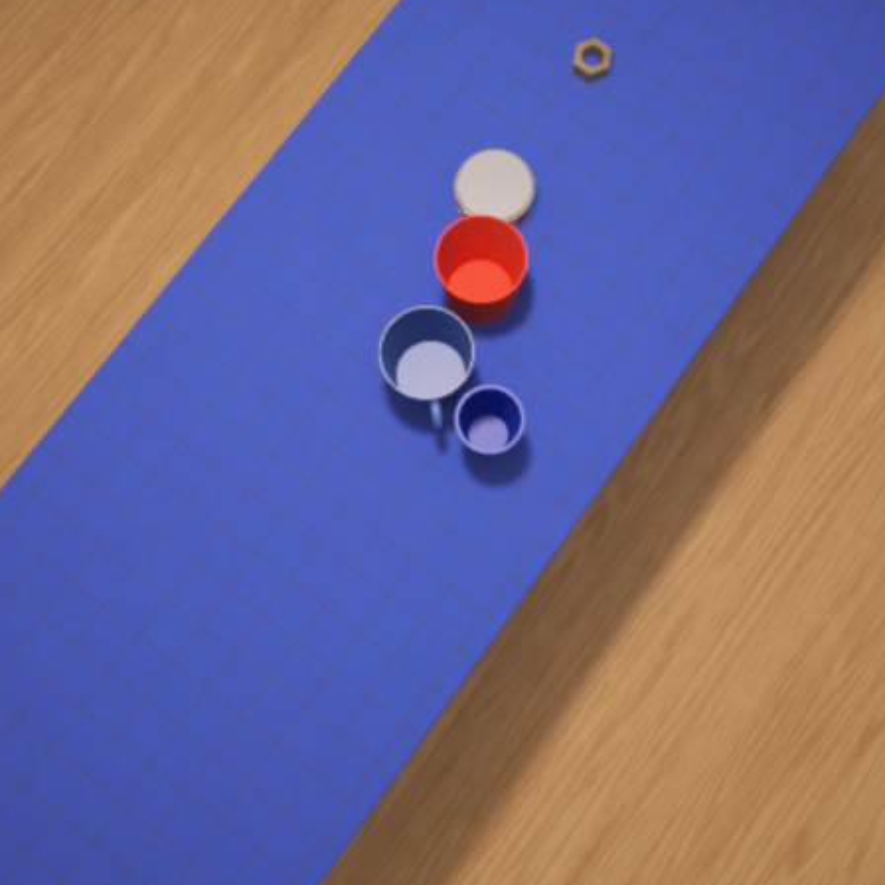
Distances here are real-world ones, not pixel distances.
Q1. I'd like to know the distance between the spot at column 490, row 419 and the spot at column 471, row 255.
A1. about 176 mm

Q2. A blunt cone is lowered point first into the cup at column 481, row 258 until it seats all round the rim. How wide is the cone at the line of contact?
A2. about 86 mm

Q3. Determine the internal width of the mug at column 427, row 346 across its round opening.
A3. about 88 mm

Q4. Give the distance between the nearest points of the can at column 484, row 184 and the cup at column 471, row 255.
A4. about 27 mm

